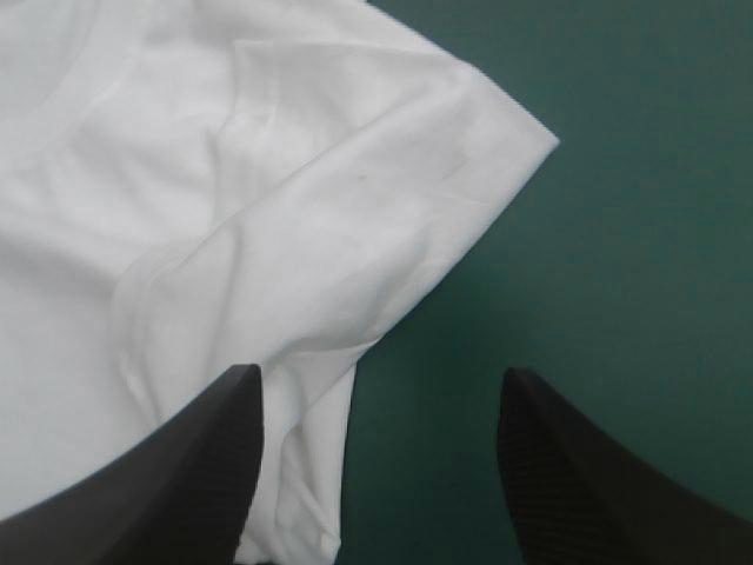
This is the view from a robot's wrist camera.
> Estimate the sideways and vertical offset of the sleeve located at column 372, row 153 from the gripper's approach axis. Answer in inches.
The gripper should go 0.1 inches left and 1.0 inches up.
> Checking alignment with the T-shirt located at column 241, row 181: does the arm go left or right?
It's left for the T-shirt located at column 241, row 181.
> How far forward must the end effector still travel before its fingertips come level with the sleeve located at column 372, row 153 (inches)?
Roughly 6.1 inches ahead of the tips.
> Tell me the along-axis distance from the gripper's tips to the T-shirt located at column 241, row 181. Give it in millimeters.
The T-shirt located at column 241, row 181 is 149 millimeters ahead.
